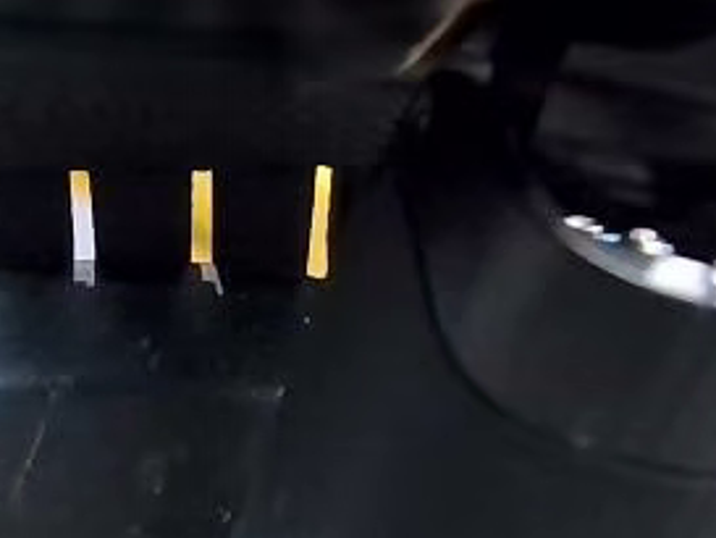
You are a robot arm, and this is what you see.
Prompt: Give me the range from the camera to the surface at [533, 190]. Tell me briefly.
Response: Relative to the camera, the surface at [533, 190] sits at a depth of 2.7 inches.

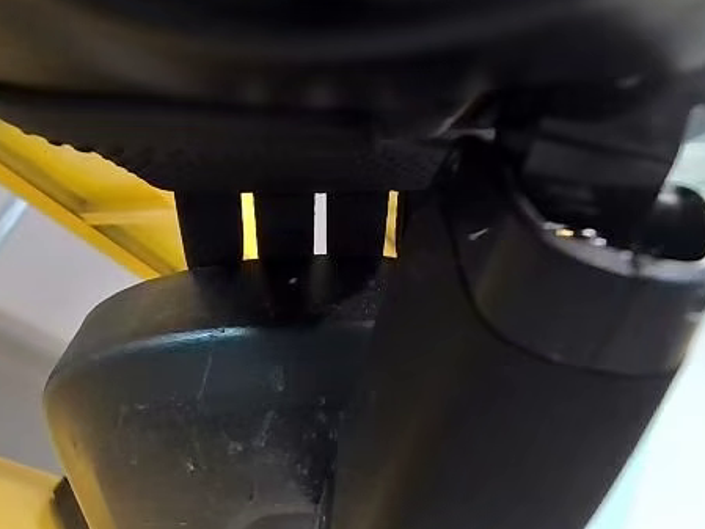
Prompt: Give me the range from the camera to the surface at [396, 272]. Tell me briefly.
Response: Relative to the camera, the surface at [396, 272] sits at a depth of 2.7 inches.

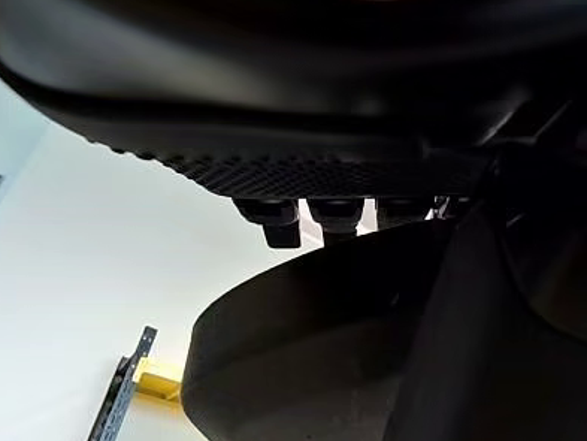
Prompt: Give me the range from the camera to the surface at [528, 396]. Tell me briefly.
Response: Relative to the camera, the surface at [528, 396] sits at a depth of 2.3 inches.

